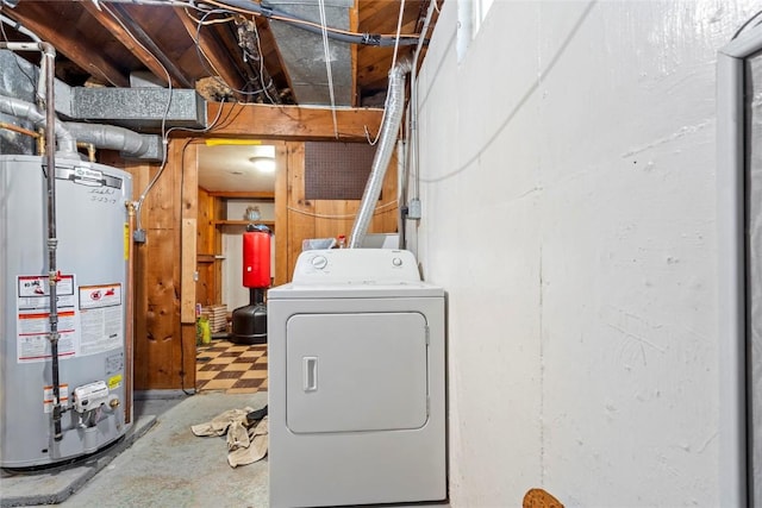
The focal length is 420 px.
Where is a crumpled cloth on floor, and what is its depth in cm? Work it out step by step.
Position in the image: (238, 436)
Opposite edges: (193, 425), (266, 449)
Apparent size = √((266 - 193)² + (449 - 425)²) = 77 px
Actual size ≈ 33.0 cm
Distance from the camera = focal length · actual size / apparent size = 420 · 33.0 / 77 = 180.0 cm
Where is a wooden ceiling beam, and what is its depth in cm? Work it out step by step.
Position in the image: (292, 121)
Opposite edges: (207, 117), (380, 124)
Apparent size = √((380 - 207)² + (124 - 117)²) = 173 px
Actual size ≈ 95.2 cm
Distance from the camera = focal length · actual size / apparent size = 420 · 95.2 / 173 = 231.1 cm
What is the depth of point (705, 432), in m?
0.635
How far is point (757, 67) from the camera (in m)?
0.596
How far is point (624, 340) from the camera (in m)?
0.721
